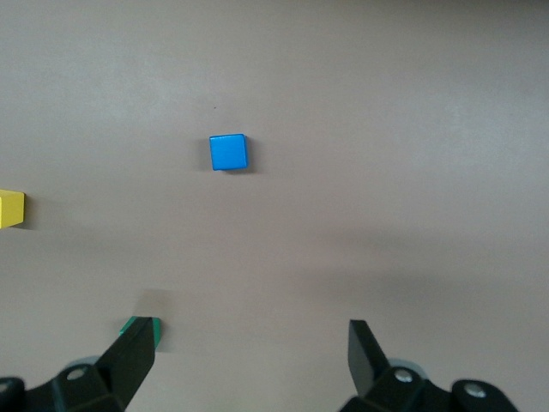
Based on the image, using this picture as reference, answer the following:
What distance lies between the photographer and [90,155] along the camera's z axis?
0.527m

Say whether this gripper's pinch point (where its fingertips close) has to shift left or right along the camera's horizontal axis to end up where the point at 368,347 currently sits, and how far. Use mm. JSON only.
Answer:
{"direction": "right", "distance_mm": 45}

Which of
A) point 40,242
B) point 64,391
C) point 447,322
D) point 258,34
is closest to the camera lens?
point 64,391

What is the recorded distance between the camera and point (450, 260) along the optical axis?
57.0 cm

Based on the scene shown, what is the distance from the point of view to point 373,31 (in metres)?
0.501

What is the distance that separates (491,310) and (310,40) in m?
0.557

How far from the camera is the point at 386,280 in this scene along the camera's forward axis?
22.62 inches

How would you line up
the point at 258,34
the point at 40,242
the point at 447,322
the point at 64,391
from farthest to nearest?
the point at 447,322 → the point at 40,242 → the point at 258,34 → the point at 64,391

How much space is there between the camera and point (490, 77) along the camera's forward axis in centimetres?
51.6

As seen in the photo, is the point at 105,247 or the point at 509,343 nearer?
the point at 105,247

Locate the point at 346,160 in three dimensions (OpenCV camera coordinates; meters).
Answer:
(0.112, -0.076, 0.535)

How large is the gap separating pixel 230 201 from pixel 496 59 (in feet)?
1.553

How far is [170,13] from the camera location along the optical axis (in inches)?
19.36

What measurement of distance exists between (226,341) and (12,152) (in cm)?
47.0

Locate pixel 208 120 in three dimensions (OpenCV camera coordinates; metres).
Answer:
(-0.106, -0.136, 0.520)

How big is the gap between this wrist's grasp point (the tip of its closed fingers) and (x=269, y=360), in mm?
488

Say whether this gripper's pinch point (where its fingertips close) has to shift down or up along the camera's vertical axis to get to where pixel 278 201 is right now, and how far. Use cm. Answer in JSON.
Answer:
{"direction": "up", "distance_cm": 7.0}

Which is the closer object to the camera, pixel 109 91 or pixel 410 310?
pixel 109 91

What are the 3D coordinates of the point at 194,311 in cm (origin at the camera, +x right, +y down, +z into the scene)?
(-14.4, 18.2, 57.9)

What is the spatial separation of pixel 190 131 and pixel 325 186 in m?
0.232

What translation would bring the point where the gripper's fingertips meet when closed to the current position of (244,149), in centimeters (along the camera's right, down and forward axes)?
(-3.6, -14.3, 31.6)

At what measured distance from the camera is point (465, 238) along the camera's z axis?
22.18 inches

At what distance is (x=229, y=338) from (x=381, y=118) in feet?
1.496

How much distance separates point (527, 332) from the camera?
0.597m

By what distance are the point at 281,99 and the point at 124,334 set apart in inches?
17.44

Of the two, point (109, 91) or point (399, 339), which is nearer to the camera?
point (109, 91)

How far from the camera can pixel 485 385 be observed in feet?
0.328
